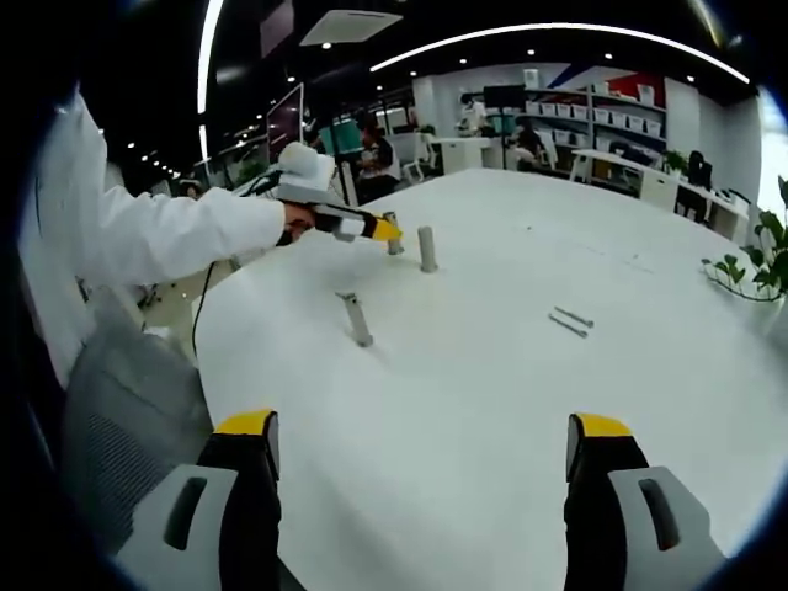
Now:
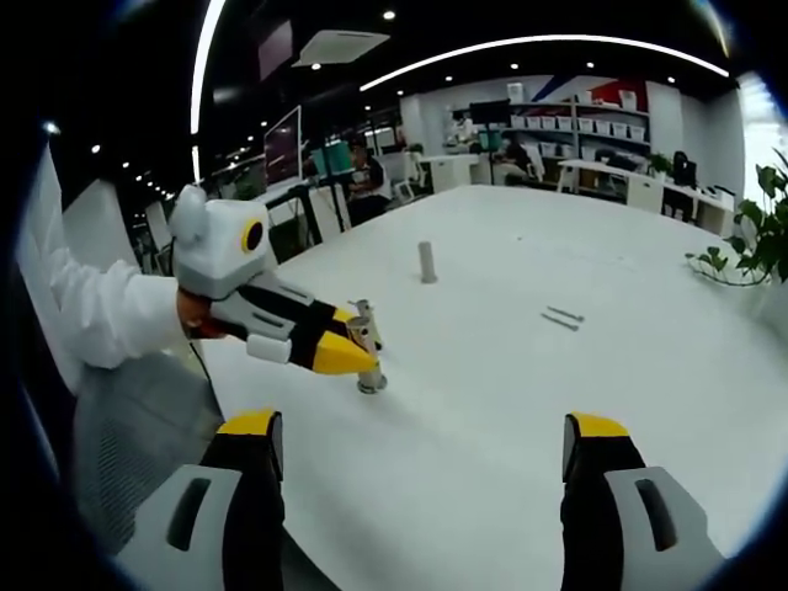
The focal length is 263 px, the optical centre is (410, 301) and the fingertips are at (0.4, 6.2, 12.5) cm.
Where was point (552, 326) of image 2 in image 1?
[560, 329]
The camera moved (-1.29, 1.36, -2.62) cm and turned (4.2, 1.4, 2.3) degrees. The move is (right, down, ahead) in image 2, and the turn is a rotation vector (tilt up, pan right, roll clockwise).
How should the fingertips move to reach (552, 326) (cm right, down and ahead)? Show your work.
In image 1: (560, 329)
Lens distortion: noticeable, but triangulation still works here
Corrected for the turn = (560, 329) rotated by (-4.2, -1.4, -2.3) degrees = (554, 342)
Disparity in y = 342 - 326 = 16 px
Pixels from centre = 342 - 301 = 41 px
Depth = (focal length * move down - pixels from centre * move ahead) / disparity = (263 * 1.36 - 41 * (-2.62)) / 16 = (357.68 - (-107.42)) / 16 = 465.1 / 16 = 29.1 cm
Right of the camera ≈ 17.7 cm
Down from the camera ≈ 3.0 cm
From the fingertips = (right, down, depth) - fingertips = (17.7, 3.0, 29.1) - (0.4, 6.2, 12.5) = (17.3, -3.2, 16.6) cm
Between the fingers? no
